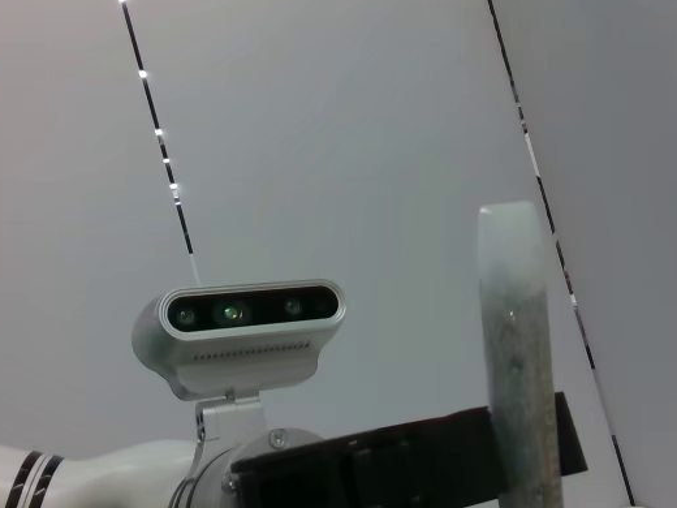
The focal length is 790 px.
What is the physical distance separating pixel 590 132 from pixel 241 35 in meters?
0.381

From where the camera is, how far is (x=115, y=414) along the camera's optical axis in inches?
31.17

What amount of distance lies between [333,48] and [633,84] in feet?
1.065

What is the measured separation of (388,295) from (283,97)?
24.5 centimetres

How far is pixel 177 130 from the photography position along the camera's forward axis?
83.7 cm

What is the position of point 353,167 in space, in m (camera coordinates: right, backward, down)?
(0.017, -0.870, -0.096)

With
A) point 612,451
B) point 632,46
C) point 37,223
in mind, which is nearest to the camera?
point 632,46

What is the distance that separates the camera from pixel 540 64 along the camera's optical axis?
85.3 centimetres

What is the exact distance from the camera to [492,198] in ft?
2.942

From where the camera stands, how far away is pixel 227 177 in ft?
2.764

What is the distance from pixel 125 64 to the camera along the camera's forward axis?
828 mm

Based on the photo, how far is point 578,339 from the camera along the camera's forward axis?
90.5cm

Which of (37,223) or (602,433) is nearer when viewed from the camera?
(37,223)

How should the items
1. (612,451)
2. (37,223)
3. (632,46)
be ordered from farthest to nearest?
(612,451), (37,223), (632,46)

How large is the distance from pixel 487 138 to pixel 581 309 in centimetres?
22.2

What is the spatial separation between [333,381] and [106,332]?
241 mm

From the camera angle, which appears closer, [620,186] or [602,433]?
[620,186]

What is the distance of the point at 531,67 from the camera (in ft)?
2.858

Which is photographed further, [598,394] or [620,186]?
[598,394]

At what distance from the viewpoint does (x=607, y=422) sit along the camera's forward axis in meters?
0.900

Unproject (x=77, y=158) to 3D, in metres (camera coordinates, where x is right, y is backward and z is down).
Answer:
(-0.265, -0.809, -0.097)

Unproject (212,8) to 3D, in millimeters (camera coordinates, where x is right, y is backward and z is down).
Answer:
(-135, -856, -264)

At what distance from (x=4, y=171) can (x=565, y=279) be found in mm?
614
